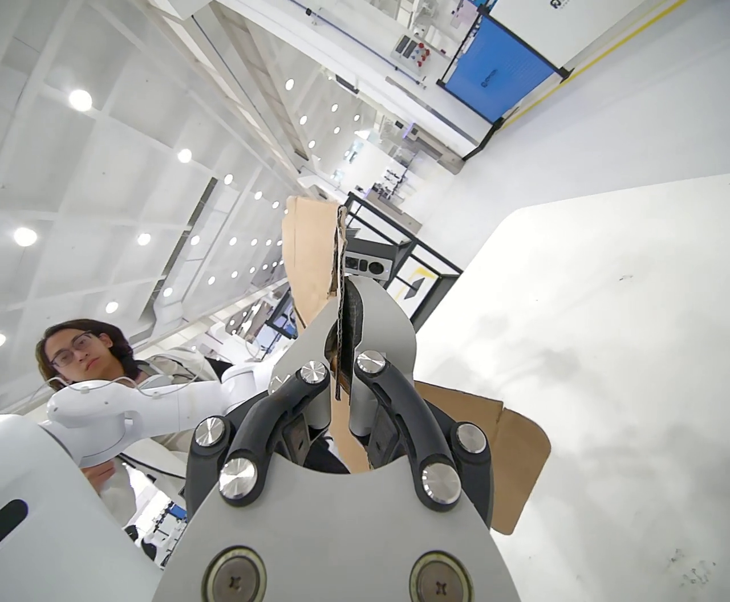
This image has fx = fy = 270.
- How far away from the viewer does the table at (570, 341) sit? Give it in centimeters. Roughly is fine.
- It's about 30 centimeters away.
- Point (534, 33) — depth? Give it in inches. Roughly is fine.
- 90 inches from the camera.
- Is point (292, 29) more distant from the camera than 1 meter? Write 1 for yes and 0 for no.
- 1
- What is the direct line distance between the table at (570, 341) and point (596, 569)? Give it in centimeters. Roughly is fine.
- About 21 centimeters.
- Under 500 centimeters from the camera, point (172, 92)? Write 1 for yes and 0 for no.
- 1
